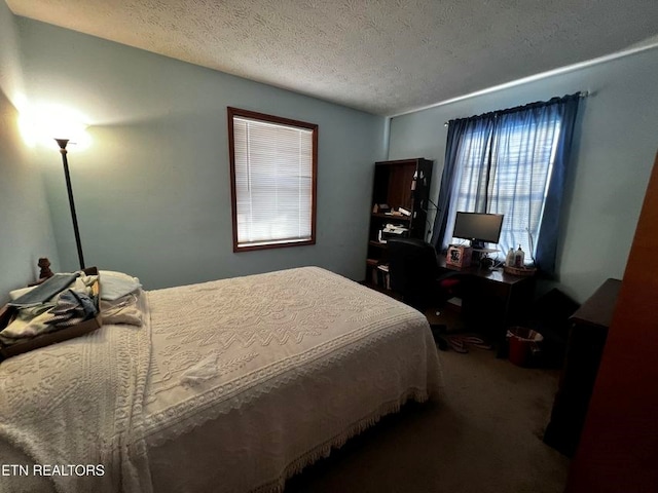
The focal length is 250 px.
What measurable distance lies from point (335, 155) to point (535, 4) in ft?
7.31

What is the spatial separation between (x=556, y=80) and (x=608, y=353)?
2.56 metres

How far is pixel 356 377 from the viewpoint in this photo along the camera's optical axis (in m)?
1.23

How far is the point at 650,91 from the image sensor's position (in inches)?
74.1

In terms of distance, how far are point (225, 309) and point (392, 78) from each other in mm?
2579

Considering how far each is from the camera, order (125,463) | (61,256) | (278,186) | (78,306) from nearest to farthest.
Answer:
(125,463), (78,306), (61,256), (278,186)

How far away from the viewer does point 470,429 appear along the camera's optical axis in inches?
60.4

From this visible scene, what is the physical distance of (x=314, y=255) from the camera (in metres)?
3.46

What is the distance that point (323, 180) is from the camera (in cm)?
333

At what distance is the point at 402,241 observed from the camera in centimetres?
229

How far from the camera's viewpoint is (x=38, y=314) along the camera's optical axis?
1.00 meters

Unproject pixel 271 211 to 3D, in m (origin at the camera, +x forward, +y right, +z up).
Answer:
(3.05, -0.71, 0.44)

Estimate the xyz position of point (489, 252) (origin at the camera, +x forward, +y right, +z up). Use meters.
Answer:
(2.62, 1.71, -0.06)

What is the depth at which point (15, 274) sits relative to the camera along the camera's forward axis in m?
1.32

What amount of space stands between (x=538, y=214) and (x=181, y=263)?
363 cm

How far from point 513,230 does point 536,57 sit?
1.52m

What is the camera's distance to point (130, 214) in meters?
2.22

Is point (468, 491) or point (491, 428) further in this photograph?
point (491, 428)

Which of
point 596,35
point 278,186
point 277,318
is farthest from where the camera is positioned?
point 278,186

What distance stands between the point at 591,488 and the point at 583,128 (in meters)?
2.63

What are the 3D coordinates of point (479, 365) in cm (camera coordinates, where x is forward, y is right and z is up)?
(216, 132, -104)

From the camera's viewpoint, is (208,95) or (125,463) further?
(208,95)

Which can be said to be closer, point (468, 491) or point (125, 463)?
point (125, 463)
